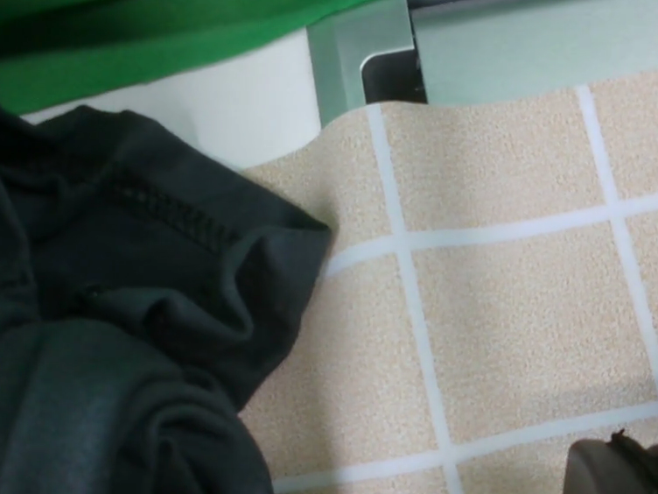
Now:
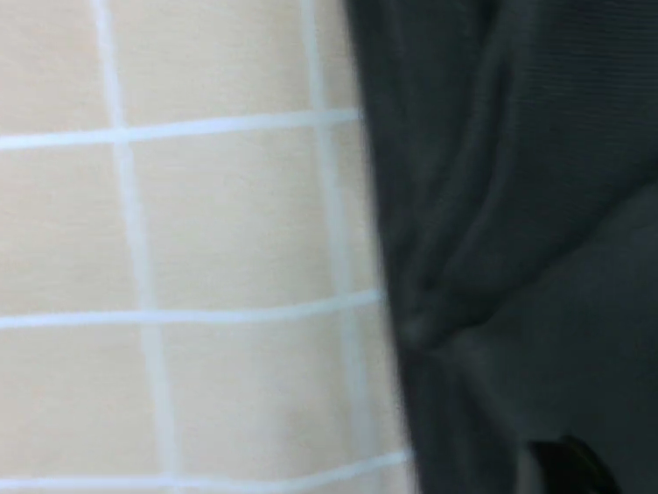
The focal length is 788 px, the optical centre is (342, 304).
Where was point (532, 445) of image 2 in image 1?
on the gripper
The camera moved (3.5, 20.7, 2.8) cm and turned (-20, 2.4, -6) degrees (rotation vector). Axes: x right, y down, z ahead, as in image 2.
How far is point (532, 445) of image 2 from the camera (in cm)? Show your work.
Same point in image 1: it moves with the camera, so can't triangulate
Depth by eye ~ 11.2 cm
